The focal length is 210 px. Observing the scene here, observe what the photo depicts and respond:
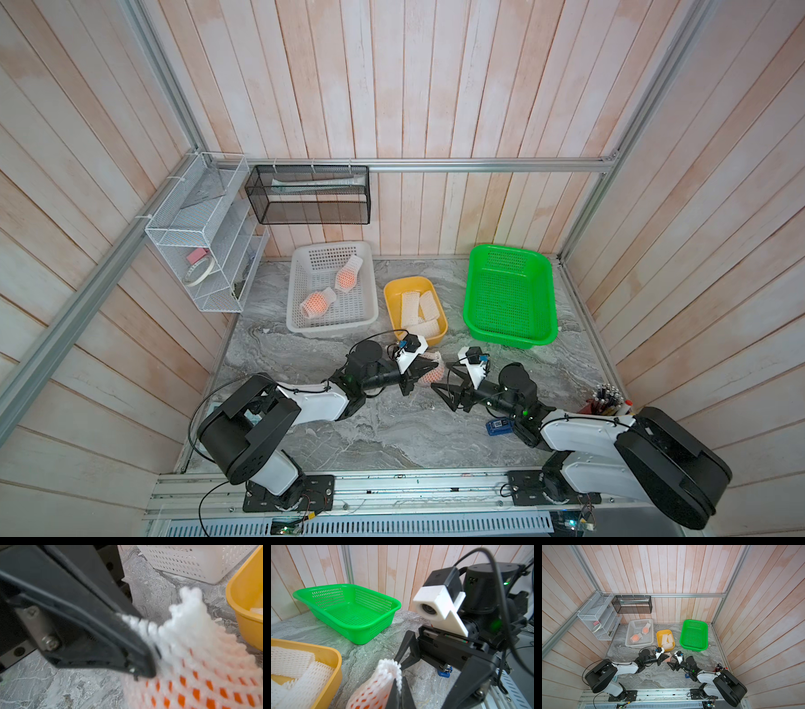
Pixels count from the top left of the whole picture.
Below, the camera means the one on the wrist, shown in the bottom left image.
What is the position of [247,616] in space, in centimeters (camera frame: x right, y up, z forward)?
(11.2, 1.0, 18.0)

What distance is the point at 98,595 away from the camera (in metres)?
0.091

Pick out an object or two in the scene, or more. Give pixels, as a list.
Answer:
- white foam net (188, 619)

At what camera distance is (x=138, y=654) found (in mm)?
80

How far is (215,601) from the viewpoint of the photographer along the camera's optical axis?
1.031ft

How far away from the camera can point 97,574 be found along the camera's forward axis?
0.094 m

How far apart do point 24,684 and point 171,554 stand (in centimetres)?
32.6

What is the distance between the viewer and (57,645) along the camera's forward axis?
12.6cm

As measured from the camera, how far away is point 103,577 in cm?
9.4

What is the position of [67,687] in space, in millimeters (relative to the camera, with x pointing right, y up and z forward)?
(-91, -84, 335)

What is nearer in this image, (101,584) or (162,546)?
(101,584)

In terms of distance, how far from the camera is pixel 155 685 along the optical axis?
0.286ft

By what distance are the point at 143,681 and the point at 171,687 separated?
1.3cm

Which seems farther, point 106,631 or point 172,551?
point 172,551

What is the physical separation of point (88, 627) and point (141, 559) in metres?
0.514

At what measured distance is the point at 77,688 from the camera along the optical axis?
0.321 meters

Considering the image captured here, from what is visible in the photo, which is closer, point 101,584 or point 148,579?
point 101,584
